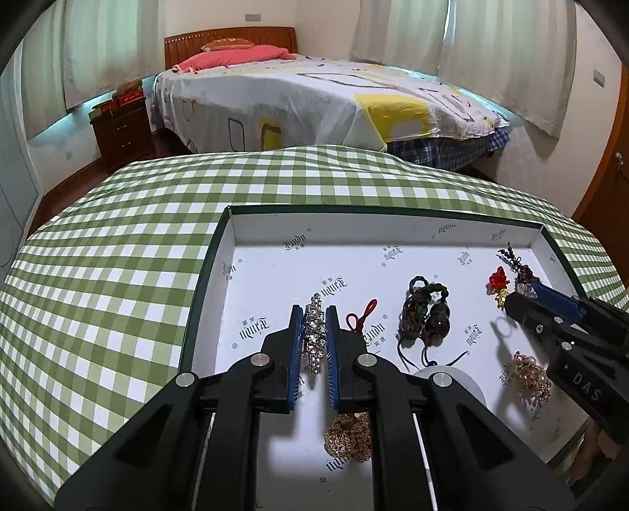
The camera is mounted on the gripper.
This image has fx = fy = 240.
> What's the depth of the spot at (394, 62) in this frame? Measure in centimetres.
128.7
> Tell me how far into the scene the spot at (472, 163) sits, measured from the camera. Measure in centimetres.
135.3
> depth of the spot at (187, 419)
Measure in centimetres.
4.9
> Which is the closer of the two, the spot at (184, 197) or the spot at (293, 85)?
spot at (184, 197)
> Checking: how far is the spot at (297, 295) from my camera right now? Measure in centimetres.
15.6
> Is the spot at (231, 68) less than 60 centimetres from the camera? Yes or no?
No.
